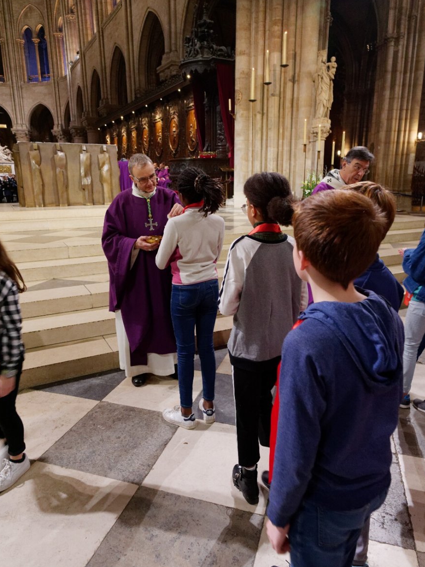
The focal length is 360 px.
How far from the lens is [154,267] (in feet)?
9.93

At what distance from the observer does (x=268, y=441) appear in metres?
2.11

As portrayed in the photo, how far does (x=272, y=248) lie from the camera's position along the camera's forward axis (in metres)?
1.65

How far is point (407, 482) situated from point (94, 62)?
25.8 metres

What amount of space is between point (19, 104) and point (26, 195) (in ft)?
95.6

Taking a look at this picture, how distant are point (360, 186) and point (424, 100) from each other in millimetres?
18585

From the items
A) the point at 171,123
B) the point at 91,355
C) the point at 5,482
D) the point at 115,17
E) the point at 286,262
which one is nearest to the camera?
the point at 286,262

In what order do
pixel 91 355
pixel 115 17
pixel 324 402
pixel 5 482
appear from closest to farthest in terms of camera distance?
1. pixel 324 402
2. pixel 5 482
3. pixel 91 355
4. pixel 115 17

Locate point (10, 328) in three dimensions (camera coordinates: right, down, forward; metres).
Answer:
(-0.98, 0.22, 1.77)

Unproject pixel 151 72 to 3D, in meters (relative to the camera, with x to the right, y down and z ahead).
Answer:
(-2.77, -9.63, 16.46)

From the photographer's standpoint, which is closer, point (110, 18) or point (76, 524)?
point (76, 524)

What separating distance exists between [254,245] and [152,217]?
1591 mm

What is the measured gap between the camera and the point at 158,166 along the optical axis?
37.2 ft

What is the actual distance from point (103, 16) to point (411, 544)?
80.5ft

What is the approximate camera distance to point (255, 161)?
9.19 m

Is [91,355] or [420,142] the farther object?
[420,142]

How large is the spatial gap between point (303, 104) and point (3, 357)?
8.87 metres

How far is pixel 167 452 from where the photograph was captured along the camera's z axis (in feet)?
7.61

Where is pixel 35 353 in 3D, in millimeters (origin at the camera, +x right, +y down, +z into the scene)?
(-1647, 654, 3391)

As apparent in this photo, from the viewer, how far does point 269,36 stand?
8443 millimetres

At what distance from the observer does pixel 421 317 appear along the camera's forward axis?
8.26 ft

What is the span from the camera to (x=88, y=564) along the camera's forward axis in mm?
1615
